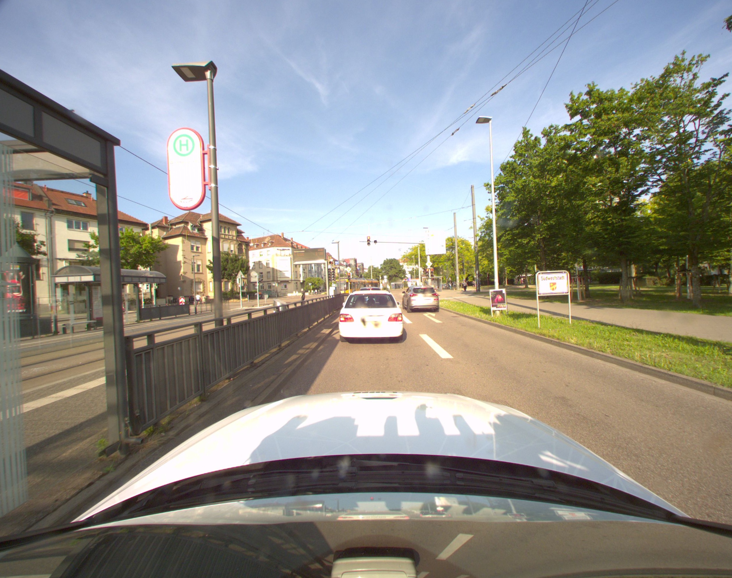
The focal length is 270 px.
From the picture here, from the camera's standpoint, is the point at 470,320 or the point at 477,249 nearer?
the point at 470,320

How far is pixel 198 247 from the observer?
5227cm

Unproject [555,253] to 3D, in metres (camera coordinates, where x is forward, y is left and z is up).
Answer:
(19.34, -13.05, 2.34)

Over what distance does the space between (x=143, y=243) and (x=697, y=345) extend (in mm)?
44112

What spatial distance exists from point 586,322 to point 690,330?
2192mm

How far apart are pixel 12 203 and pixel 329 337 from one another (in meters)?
7.19

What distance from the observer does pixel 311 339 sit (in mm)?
7608

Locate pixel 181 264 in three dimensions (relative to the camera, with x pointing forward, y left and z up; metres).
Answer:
(48.87, 33.84, 4.01)

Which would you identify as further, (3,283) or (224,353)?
(224,353)

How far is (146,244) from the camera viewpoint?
107ft

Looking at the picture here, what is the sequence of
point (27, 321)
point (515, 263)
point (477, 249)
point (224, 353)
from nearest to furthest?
1. point (27, 321)
2. point (224, 353)
3. point (515, 263)
4. point (477, 249)

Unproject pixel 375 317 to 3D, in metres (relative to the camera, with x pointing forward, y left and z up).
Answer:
(7.06, -0.10, -0.76)

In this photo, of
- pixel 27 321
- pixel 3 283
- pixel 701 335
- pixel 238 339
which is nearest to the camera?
pixel 3 283

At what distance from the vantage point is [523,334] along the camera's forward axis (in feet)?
27.4

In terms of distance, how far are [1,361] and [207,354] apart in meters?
1.98

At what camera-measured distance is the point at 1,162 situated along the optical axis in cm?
158

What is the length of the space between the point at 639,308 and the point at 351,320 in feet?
40.0

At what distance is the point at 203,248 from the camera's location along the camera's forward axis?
2069 inches

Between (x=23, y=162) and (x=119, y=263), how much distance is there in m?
0.81

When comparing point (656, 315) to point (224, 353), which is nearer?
point (224, 353)

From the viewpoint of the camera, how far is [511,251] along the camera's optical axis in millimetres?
21194

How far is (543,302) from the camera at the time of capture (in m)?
15.9

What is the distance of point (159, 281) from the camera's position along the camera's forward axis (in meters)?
15.7
